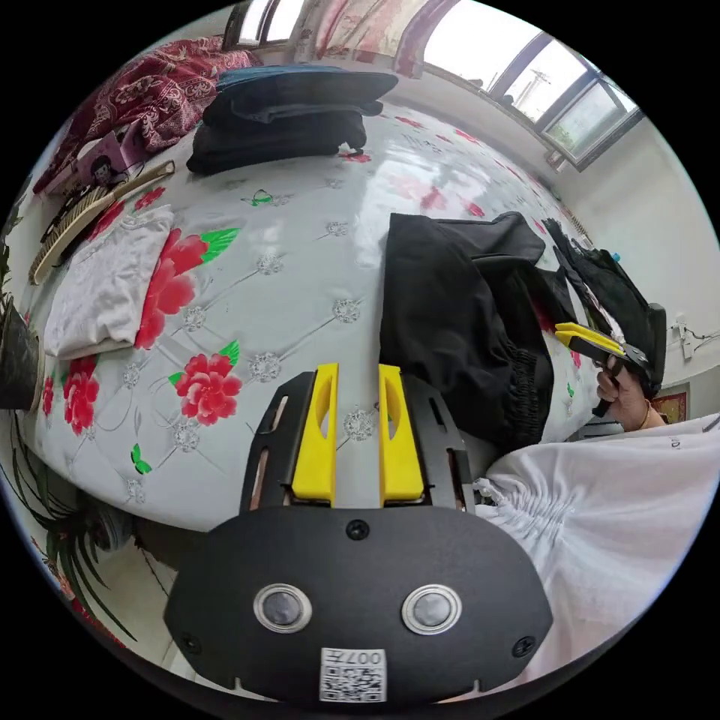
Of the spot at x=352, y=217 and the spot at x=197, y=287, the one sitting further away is the spot at x=352, y=217.
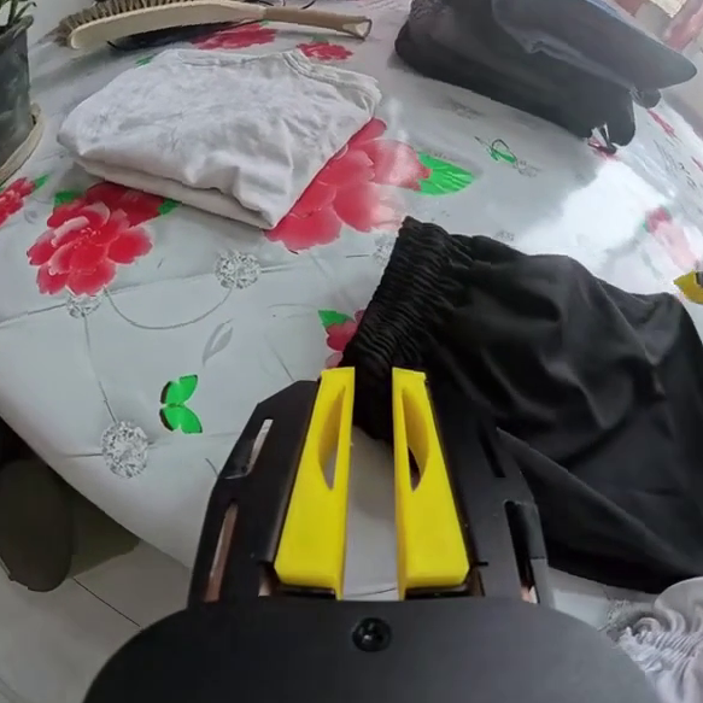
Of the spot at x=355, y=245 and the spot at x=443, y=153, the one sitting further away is the spot at x=443, y=153.
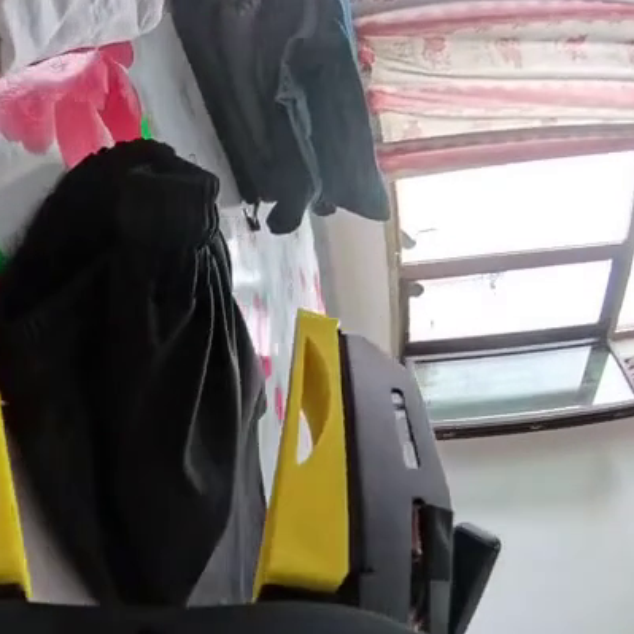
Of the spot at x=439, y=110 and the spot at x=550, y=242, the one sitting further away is the spot at x=550, y=242.
